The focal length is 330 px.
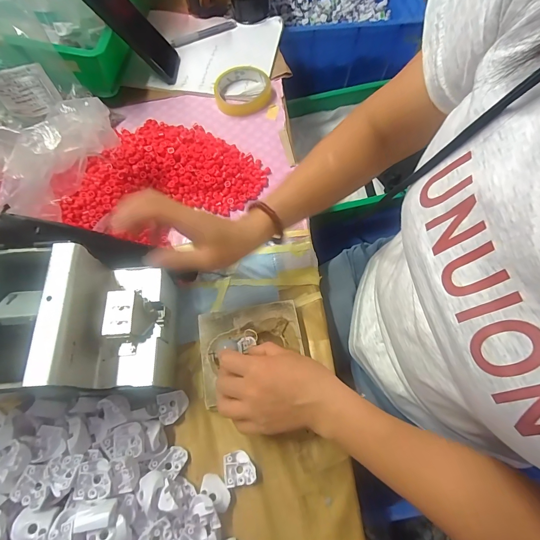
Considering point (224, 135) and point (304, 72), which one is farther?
point (304, 72)

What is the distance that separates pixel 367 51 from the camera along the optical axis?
97.4 cm

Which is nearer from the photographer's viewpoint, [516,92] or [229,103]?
[516,92]

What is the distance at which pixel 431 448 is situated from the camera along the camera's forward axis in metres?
0.257

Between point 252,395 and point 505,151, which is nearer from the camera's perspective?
point 505,151

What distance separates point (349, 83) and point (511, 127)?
3.342 ft

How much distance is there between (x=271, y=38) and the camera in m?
0.623

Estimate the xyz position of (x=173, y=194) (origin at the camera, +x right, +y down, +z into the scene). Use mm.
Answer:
(-140, -110, 473)

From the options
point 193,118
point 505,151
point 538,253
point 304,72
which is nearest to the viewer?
point 538,253

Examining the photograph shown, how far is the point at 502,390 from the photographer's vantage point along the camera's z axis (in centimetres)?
17.6

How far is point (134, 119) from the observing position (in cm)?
55.6

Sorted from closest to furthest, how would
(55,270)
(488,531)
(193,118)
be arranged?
(488,531), (55,270), (193,118)

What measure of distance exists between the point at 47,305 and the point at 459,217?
0.315 meters

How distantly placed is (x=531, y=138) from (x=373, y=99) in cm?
20.4

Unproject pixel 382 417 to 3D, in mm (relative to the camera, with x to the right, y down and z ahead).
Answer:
(95, 125, 274)

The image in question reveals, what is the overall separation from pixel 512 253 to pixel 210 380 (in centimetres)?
29.9

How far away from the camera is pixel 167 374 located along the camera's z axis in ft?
1.197

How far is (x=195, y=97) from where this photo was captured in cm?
56.7

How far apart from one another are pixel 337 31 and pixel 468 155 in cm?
91.5

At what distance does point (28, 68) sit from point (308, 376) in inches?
22.74

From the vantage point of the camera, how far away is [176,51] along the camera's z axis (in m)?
0.610

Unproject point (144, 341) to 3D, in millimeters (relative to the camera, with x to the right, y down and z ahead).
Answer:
(-124, 70, 322)

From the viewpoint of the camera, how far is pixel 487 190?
0.177 metres
